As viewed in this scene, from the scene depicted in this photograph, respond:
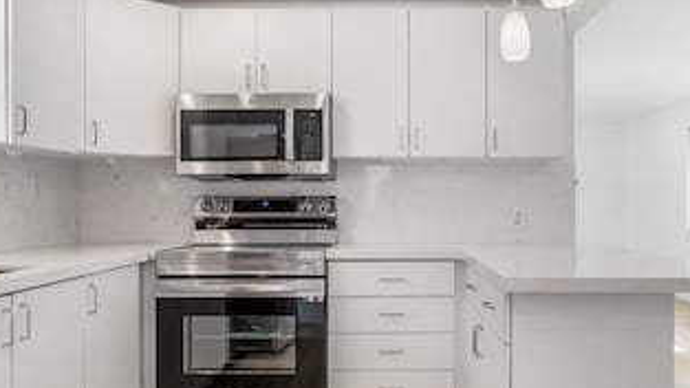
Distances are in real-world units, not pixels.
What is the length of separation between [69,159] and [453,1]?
2.28 metres

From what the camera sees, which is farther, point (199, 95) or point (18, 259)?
point (199, 95)

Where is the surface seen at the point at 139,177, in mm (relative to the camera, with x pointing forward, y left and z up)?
(3691, 1127, 87)

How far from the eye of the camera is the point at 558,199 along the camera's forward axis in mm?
3549

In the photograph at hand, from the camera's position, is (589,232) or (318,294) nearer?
(318,294)

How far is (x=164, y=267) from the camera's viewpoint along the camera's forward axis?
295 centimetres

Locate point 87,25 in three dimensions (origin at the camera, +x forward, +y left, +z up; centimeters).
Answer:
(313, 119, 78)

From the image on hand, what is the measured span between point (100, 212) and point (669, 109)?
280 inches

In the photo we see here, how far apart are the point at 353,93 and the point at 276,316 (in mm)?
1191

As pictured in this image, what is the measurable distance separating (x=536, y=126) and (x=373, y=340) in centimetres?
136

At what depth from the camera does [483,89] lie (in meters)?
3.28

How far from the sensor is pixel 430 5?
3.61 metres

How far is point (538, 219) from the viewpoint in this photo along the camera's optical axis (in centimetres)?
356

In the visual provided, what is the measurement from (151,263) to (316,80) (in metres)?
1.21

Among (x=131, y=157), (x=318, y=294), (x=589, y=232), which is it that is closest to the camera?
(x=318, y=294)

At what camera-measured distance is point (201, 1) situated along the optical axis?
3790 millimetres

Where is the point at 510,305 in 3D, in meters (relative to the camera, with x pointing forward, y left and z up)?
(1.83, -0.48, -0.32)

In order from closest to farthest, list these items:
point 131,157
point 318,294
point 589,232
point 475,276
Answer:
point 475,276 < point 318,294 < point 131,157 < point 589,232

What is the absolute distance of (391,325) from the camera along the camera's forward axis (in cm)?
300

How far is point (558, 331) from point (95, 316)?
1709mm

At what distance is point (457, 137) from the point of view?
130 inches

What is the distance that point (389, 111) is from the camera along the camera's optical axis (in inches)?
130

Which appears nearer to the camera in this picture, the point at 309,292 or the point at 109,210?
the point at 309,292
